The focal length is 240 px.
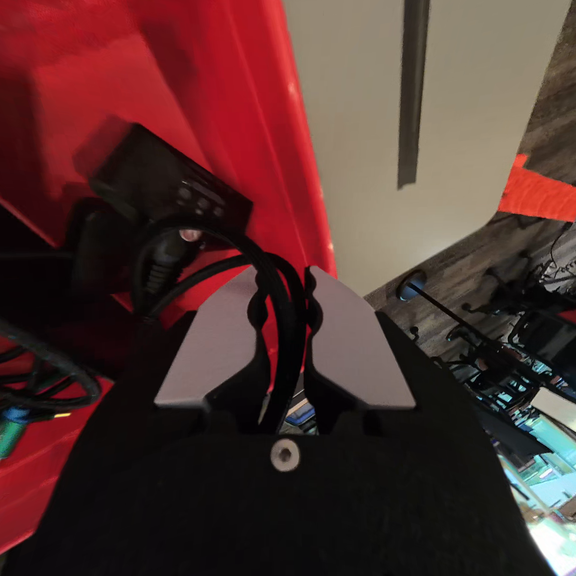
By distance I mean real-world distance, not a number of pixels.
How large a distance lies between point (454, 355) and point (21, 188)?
3673 millimetres

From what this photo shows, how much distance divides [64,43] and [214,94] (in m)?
0.062

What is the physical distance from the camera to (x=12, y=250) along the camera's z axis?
0.395ft

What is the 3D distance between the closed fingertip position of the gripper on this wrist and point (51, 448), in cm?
23.4

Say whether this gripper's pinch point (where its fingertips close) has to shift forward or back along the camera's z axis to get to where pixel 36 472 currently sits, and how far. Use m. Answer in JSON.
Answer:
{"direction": "forward", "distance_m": 0.037}

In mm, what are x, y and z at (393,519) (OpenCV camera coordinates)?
(18, 40, 41)

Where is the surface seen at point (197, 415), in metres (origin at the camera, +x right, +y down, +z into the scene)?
(-0.023, 0.032, 0.061)

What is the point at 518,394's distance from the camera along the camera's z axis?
7.646ft

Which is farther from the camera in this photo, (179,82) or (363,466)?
(179,82)

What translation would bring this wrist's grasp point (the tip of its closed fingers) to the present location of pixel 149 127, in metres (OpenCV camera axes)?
(-0.082, -0.086, 0.002)

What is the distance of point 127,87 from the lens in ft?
0.432

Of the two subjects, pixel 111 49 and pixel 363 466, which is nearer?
pixel 363 466

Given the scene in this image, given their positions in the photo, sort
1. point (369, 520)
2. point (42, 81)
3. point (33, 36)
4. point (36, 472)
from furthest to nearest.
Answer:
point (36, 472) > point (42, 81) > point (33, 36) > point (369, 520)

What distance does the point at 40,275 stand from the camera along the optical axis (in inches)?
5.07

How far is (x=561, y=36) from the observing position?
1012mm

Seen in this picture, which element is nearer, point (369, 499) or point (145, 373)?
point (369, 499)

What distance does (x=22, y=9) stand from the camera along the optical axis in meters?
0.075

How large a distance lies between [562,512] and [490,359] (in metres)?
4.068

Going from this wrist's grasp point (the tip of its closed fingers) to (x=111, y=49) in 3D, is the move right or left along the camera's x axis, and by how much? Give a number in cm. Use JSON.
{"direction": "left", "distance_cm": 8.8}

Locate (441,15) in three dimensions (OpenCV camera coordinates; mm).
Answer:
(112, -199, 177)

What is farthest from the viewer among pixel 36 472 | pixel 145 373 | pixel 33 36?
pixel 36 472

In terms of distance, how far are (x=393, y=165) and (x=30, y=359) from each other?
1.167 feet

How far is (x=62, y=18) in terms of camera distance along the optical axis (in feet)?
0.282

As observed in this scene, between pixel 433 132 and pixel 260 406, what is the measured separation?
0.925ft

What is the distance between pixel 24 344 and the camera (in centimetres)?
10.0

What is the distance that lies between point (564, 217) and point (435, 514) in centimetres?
171.5

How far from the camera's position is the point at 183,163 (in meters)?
0.138
